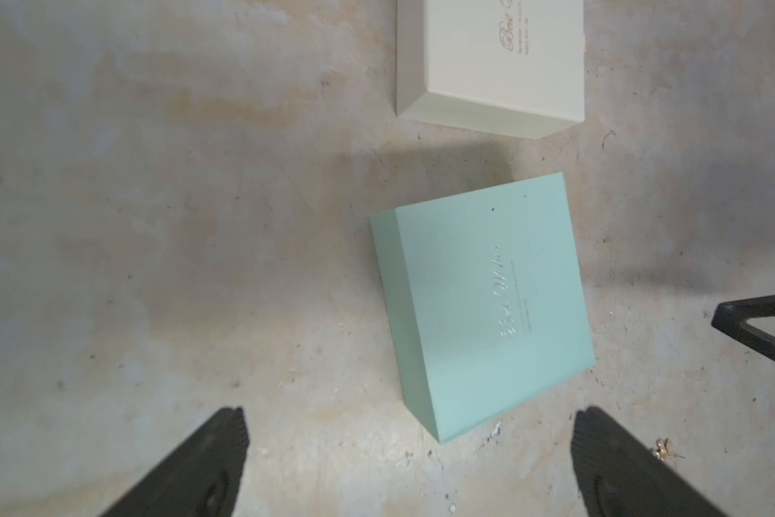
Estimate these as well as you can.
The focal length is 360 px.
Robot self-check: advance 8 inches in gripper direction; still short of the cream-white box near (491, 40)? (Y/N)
N
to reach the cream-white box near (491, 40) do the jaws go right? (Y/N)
Y
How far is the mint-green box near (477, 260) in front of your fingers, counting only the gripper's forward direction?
Roughly 2.7 inches ahead of the tips.
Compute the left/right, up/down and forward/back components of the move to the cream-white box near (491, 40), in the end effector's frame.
It's 1.7 inches right, 3.2 inches up and 4.7 inches forward in the gripper's frame.
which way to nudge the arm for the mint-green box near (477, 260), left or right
That's right.
